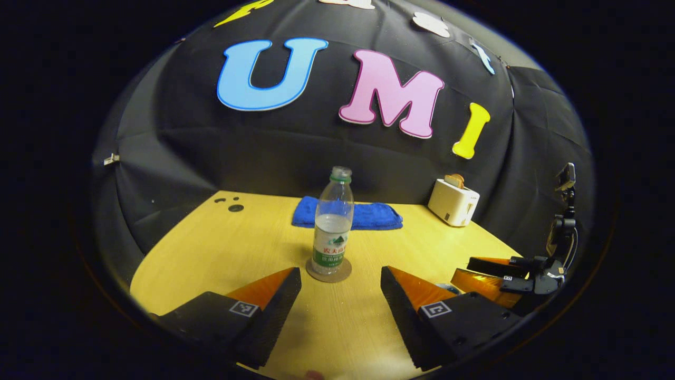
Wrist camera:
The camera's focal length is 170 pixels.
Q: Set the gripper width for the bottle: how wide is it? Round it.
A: ~6 centimeters
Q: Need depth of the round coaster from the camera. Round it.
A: ~30 centimeters
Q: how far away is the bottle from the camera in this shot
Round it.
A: ~25 centimeters
